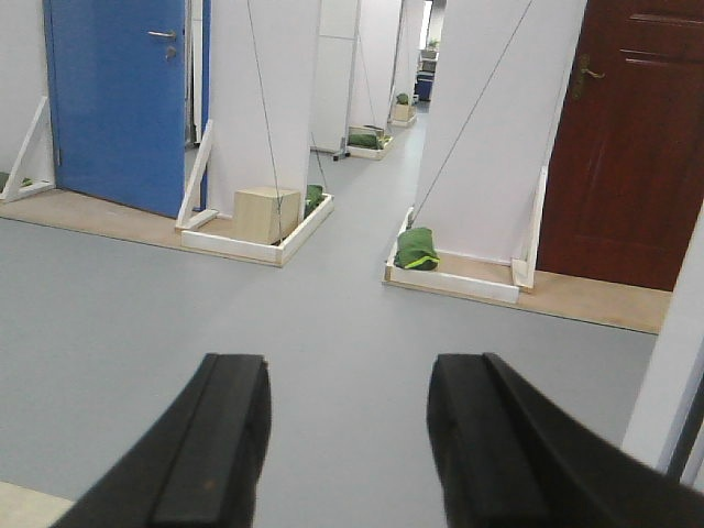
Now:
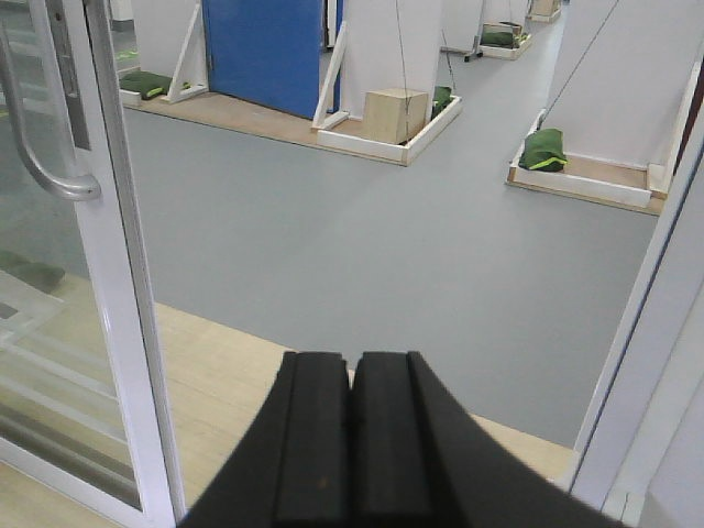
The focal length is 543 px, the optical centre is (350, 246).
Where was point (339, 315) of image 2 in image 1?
hidden
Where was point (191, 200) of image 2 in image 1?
[20, 319]
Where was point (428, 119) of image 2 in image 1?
[301, 218]
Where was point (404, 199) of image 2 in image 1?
[279, 305]
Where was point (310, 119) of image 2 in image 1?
[174, 218]
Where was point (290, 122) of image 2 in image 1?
[151, 222]
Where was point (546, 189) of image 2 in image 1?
[423, 288]
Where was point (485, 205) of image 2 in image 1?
[365, 307]
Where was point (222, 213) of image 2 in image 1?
[59, 334]
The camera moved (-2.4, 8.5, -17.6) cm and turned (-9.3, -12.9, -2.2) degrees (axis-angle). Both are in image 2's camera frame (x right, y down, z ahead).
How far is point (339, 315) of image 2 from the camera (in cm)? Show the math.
In image 1: hidden, so can't triangulate
Depth by eye ~ 174.5 cm
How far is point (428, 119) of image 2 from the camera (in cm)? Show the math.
In image 1: (301, 218)
Lens distortion: small
With the camera's turn undone = (301, 218) rotated by (9.3, 12.9, 2.2) degrees = (427, 128)
Disparity in y = 128 - 119 = 9 px, too small to triangulate
Depth by eye ~ 327.8 cm
